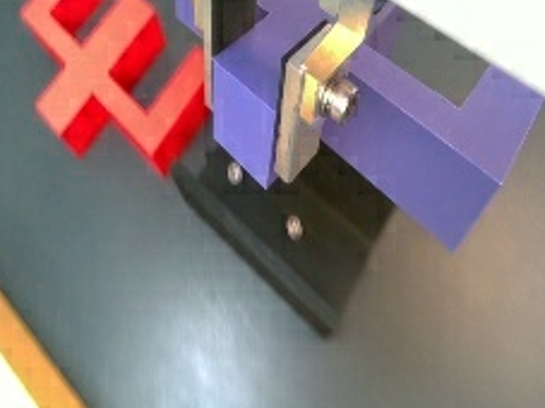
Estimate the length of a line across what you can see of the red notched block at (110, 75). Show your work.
Real span ≈ 16.0 cm
Opposite edges: (27, 2), (186, 142)
Span in the image = √((186 - 27)² + (142 - 2)²) = 212 px
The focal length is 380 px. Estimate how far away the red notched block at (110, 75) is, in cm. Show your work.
Depth = focal length · real span / span in the image = 380 · 16.0 / 212 = 28.7 cm
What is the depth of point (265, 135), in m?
0.139
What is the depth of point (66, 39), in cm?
28.9
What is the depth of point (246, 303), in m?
0.254
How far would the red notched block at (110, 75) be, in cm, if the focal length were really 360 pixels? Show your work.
Depth = focal length · real span / span in the image = 360 · 16.0 / 212 = 27.2 cm
